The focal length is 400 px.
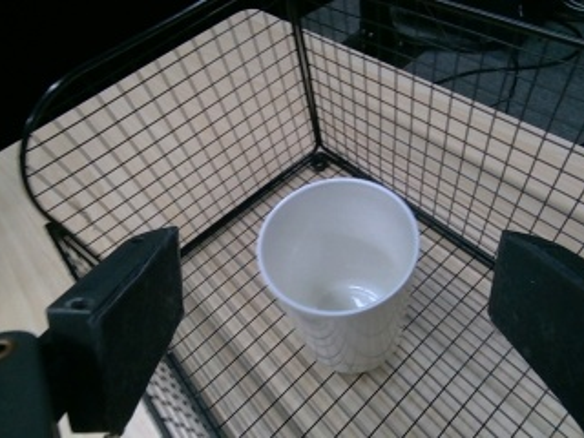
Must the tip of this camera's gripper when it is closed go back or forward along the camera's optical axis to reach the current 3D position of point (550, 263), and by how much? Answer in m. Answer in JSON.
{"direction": "back", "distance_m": 0.037}

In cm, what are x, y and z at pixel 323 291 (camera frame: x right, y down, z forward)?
(2.2, 4.9, 27.1)

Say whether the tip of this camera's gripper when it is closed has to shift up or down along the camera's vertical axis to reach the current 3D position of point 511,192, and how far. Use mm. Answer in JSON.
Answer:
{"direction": "up", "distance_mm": 27}

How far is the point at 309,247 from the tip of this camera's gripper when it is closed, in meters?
0.12

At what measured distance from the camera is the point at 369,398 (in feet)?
0.77

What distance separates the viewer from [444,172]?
0.32 meters

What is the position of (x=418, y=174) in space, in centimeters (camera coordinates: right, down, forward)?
(10.3, -3.6, 32.0)

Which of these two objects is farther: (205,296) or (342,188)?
(205,296)

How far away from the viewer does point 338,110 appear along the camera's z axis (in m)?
0.39

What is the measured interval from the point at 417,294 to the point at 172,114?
1.077 feet

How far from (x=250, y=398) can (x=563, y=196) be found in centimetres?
26.3

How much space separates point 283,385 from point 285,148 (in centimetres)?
21.4

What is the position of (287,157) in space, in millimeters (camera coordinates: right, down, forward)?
(-4, -57, 369)

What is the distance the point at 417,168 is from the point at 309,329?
19.6cm

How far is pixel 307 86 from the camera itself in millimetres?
309

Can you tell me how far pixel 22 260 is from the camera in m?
0.35

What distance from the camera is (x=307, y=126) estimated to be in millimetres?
390

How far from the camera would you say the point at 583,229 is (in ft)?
0.89

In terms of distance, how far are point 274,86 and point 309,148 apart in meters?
0.11

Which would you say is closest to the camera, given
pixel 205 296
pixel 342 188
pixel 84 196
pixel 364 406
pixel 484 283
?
pixel 342 188

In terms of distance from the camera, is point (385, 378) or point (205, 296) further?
point (205, 296)

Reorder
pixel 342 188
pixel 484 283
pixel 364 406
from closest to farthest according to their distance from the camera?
pixel 342 188, pixel 364 406, pixel 484 283

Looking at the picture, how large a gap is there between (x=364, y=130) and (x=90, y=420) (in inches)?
13.25

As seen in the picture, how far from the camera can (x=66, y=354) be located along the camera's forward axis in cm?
6.1

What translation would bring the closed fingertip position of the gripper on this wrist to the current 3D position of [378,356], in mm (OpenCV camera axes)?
(38, 69, 105)

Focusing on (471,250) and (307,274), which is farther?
(471,250)

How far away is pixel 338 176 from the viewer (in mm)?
343
